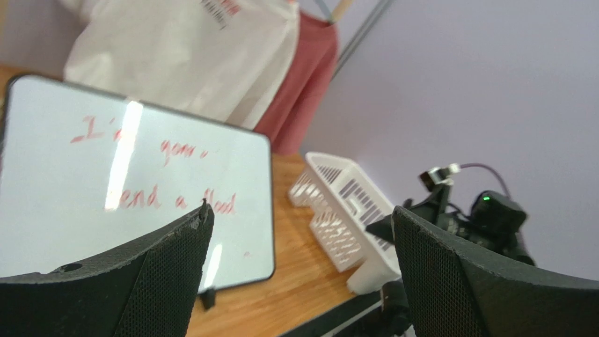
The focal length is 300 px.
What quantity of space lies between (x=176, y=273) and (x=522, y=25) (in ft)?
3.339

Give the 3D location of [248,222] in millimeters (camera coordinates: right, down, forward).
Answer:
(-106, 98, 585)

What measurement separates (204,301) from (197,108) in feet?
1.151

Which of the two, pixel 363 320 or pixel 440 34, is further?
pixel 440 34

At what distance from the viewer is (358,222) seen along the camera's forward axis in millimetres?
727

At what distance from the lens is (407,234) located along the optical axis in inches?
4.86

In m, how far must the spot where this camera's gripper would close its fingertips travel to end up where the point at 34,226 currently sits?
0.368

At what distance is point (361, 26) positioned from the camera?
43.16 inches

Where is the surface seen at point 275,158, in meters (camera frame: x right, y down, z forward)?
(-0.098, -0.043, 1.050)

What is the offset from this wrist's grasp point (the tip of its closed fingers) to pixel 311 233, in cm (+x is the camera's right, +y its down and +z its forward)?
(2.4, 15.4, 70.0)

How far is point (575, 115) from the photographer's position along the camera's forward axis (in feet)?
2.342

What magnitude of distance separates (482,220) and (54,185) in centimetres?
62.9

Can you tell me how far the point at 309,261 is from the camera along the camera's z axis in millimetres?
754

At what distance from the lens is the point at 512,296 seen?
62 millimetres

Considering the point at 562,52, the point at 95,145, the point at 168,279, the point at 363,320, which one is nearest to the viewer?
the point at 168,279

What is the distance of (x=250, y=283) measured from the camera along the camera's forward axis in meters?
0.566

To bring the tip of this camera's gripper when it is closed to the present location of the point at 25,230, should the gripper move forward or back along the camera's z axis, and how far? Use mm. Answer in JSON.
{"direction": "forward", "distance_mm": 189}

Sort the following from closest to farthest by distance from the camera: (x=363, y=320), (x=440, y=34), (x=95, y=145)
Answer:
(x=95, y=145)
(x=363, y=320)
(x=440, y=34)

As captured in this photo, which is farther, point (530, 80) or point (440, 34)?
point (440, 34)

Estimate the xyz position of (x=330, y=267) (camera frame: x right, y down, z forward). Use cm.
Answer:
(7.0, 24.8, 78.7)

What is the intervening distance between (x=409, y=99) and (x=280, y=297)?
2.374 feet

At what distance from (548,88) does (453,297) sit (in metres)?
0.907

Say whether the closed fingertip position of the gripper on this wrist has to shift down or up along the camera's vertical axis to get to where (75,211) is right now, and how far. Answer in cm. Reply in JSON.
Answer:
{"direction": "down", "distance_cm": 3.1}

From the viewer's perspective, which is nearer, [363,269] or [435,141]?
[363,269]

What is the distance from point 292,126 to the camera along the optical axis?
30.41 inches

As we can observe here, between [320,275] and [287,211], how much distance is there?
203mm

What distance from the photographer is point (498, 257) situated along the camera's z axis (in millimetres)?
87
